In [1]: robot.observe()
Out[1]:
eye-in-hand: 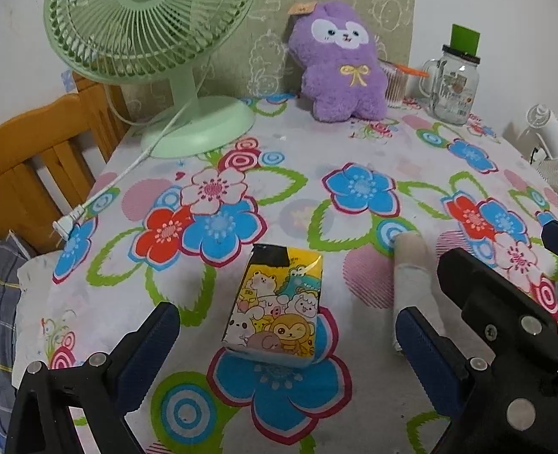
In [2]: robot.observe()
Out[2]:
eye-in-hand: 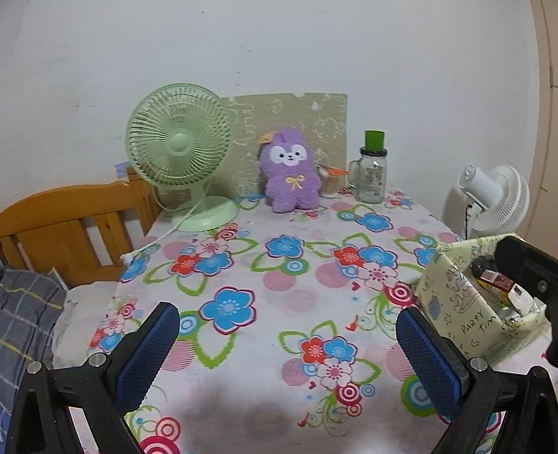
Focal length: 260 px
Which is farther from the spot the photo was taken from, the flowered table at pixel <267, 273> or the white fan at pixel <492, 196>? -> the white fan
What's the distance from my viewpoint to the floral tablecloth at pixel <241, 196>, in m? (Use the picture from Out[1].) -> 0.248 m
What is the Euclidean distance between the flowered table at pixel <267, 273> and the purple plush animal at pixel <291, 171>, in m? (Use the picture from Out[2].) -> 0.286 m
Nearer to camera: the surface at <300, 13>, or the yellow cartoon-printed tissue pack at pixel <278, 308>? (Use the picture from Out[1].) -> the yellow cartoon-printed tissue pack at pixel <278, 308>
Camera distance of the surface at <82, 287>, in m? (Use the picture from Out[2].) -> 0.539 m
